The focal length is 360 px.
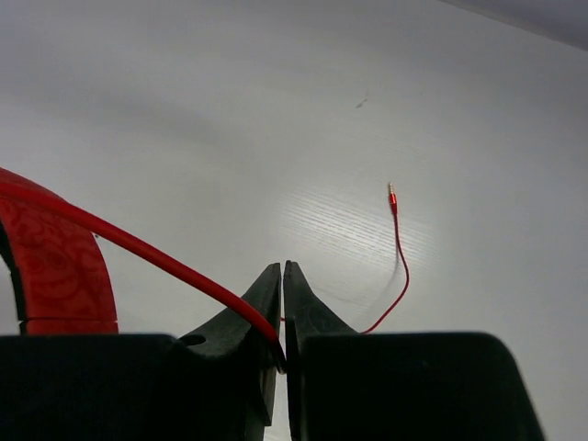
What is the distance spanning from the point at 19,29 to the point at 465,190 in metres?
0.57

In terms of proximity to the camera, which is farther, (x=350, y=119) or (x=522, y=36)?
(x=522, y=36)

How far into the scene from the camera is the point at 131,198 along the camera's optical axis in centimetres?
40.6

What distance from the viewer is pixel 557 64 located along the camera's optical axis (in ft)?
1.58

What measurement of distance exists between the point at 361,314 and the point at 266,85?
293 millimetres

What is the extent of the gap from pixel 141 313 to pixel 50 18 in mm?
375

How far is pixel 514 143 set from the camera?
455 mm

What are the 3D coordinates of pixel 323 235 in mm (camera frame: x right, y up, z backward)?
(32, -14, -414)

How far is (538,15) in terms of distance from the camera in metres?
0.48

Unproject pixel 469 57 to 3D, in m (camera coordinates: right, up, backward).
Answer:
(0.228, 0.218, -0.474)

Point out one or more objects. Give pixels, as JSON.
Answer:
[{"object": "thin red cable", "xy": [165, 262]}]

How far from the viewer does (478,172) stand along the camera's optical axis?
1.455 feet

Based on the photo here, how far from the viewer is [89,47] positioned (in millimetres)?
436

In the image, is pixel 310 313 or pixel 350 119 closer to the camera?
pixel 310 313

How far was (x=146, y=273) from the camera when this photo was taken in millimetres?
392

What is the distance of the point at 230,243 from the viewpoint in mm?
405

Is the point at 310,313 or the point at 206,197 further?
the point at 206,197

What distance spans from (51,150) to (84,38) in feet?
0.48
